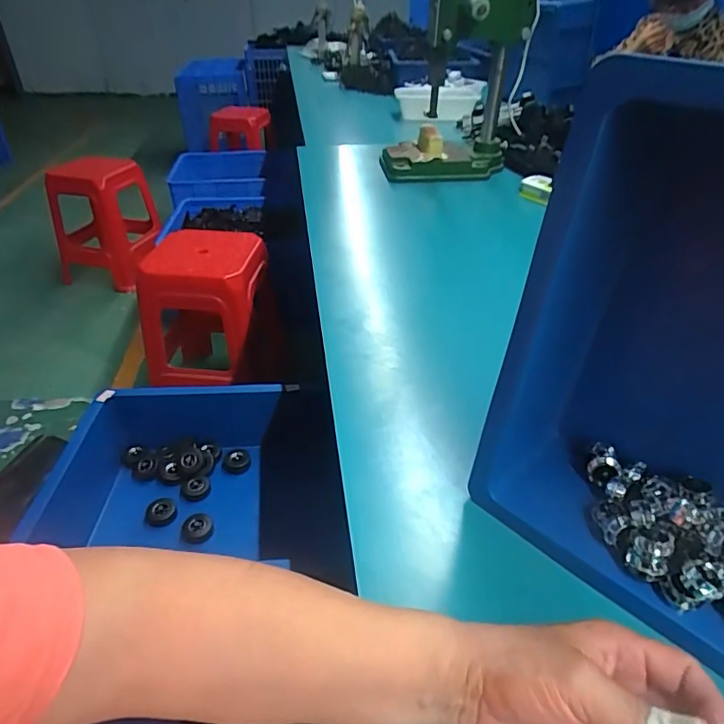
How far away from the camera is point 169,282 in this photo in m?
1.420

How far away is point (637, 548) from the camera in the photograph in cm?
34.2

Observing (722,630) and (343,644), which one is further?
(722,630)

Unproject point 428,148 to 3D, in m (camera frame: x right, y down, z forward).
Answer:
(0.155, -0.497, 1.177)

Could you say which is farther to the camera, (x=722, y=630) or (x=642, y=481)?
(x=642, y=481)

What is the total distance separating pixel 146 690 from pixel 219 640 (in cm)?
4.5

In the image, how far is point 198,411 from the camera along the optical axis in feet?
2.634

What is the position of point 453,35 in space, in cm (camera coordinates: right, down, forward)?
(19.8, -70.8, 109.7)

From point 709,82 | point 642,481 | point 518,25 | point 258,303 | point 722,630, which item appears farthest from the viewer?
point 258,303

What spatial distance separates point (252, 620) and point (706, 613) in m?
0.289

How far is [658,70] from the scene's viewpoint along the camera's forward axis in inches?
9.89

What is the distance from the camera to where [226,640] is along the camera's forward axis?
0.878 ft

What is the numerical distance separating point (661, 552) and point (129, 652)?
0.328 meters

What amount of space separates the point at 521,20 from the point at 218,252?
101.6cm

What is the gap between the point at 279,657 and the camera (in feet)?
0.874

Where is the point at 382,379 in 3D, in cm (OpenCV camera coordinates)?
(2.2, 1.9, 54.2)

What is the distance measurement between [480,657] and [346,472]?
20.3 cm

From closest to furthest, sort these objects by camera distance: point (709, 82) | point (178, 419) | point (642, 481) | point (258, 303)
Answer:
point (709, 82) < point (642, 481) < point (178, 419) < point (258, 303)

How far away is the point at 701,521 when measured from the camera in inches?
14.03

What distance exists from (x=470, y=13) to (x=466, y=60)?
1.315m

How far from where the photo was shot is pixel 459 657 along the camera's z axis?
26.3cm

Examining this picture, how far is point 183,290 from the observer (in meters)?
1.430

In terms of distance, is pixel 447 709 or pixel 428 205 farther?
pixel 428 205
